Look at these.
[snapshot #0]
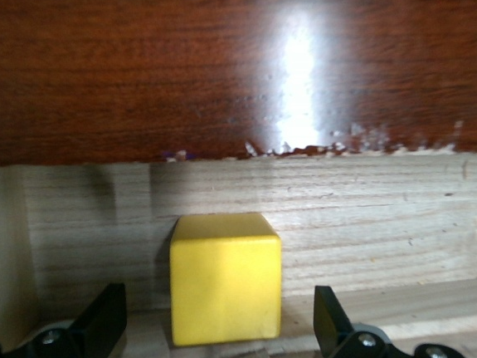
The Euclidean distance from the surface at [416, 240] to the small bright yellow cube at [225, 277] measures 137 mm.
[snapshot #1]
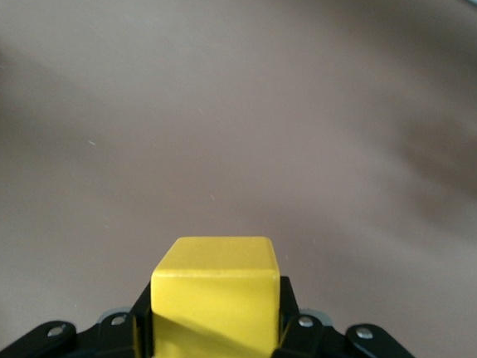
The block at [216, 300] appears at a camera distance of 132 mm.
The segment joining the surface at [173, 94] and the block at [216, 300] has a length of 437 mm.
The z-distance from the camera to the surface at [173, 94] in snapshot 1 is 516 mm.
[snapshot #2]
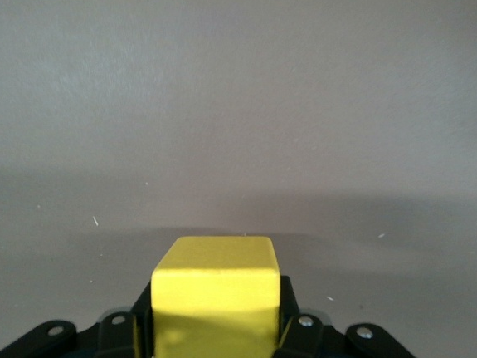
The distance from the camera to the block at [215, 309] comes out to 131 mm.
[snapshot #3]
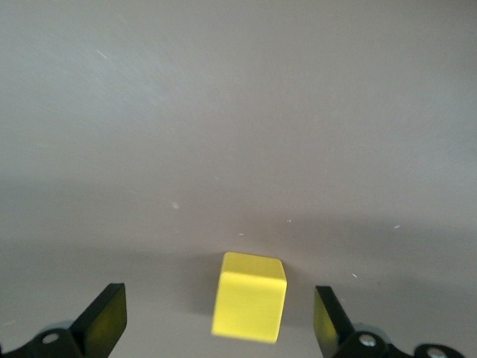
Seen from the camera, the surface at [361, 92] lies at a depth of 264 mm.
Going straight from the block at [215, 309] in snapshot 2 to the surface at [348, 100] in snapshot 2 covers 148 mm.
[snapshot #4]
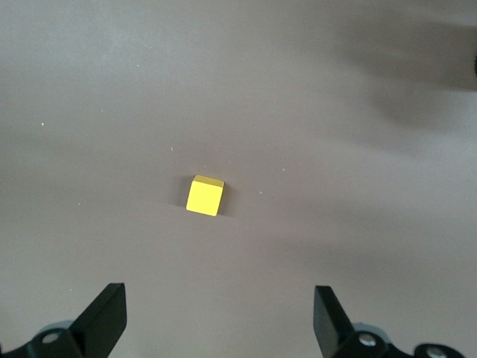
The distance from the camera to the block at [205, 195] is 509 mm.
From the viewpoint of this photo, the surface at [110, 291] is 140 mm away.
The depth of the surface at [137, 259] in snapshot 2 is 218 mm.
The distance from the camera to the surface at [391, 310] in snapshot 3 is 281 mm.
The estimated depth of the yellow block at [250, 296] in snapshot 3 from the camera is 238 mm.
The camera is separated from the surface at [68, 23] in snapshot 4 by 507 mm.
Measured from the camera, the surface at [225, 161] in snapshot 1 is 533 mm away.
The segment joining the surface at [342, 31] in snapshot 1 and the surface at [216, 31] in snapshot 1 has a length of 196 mm.
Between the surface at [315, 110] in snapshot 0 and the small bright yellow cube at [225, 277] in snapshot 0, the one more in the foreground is the surface at [315, 110] in snapshot 0.
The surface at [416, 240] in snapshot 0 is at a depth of 209 mm.
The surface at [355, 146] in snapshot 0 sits 105 mm from the camera.
